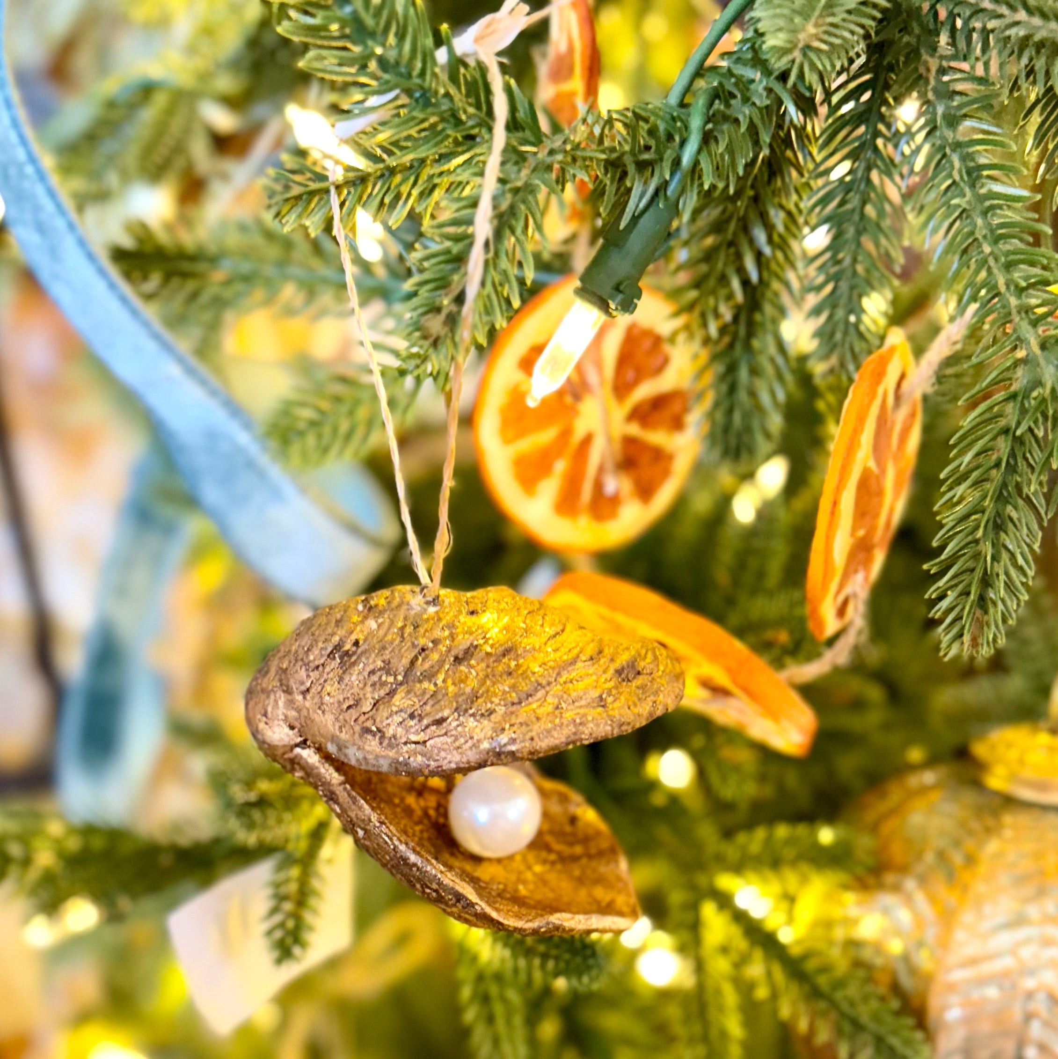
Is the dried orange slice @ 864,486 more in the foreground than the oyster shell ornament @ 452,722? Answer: no
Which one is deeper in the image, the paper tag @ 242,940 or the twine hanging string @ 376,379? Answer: the paper tag
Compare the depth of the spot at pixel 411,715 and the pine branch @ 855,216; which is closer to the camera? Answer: the spot at pixel 411,715
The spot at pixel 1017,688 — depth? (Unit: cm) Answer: approx. 41 centimetres
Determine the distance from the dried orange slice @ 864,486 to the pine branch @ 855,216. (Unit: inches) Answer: approx. 2 inches
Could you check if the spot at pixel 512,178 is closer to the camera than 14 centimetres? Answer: no
